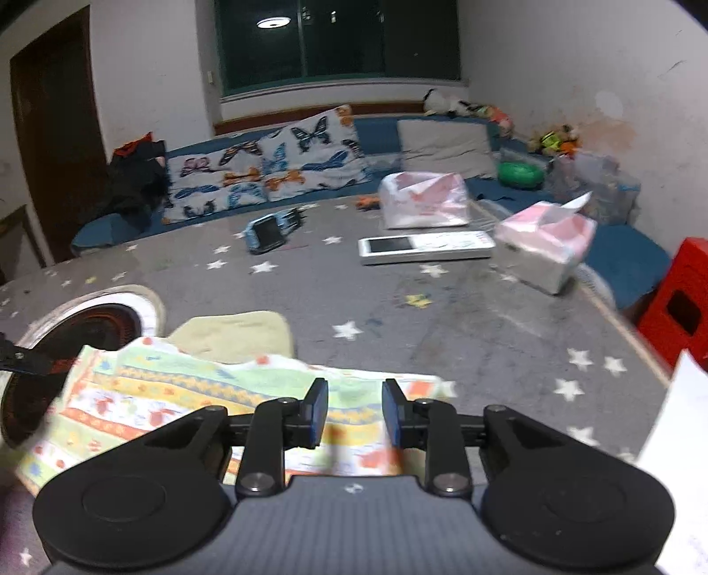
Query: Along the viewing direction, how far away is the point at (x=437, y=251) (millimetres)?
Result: roughly 356 millimetres
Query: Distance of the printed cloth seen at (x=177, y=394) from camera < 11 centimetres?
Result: no
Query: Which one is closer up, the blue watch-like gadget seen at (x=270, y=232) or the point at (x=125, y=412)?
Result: the point at (x=125, y=412)
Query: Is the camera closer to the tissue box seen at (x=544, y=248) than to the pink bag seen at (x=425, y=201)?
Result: yes
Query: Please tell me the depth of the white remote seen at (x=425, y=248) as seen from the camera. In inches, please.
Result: roughly 14.2 inches
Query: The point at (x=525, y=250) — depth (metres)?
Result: roughly 0.300 metres
